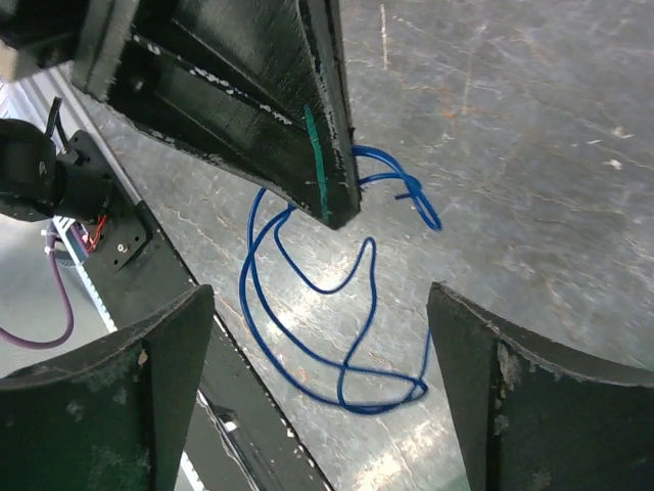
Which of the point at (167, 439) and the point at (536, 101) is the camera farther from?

point at (536, 101)

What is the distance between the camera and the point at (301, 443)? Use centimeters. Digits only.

36.9

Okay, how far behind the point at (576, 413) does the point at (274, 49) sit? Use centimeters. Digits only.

3.6

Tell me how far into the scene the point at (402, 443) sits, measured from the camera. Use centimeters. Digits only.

33.6

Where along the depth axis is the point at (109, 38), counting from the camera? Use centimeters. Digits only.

9.1

